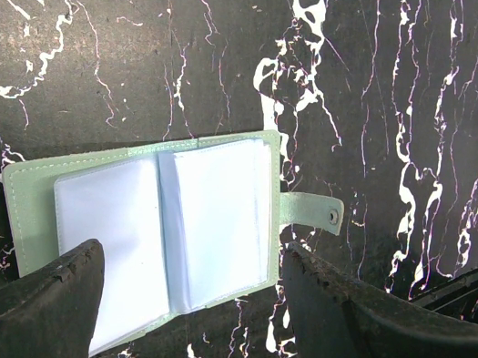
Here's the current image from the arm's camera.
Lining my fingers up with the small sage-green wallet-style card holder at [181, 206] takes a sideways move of 0.006m to the left.
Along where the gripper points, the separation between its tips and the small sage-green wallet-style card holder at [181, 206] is 0.052m.
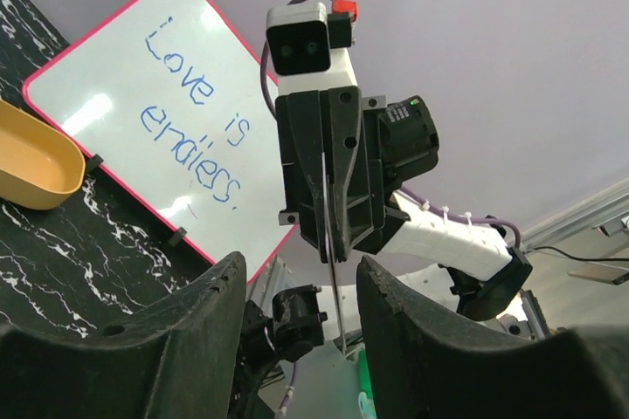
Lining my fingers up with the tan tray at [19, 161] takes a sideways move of 0.330m to the left.
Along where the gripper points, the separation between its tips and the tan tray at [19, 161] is 0.242m.
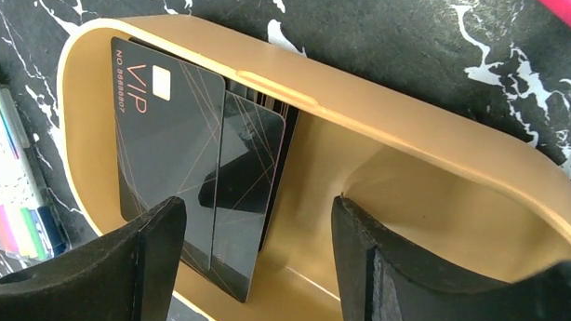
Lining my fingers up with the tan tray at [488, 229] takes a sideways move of 0.075m to the right.
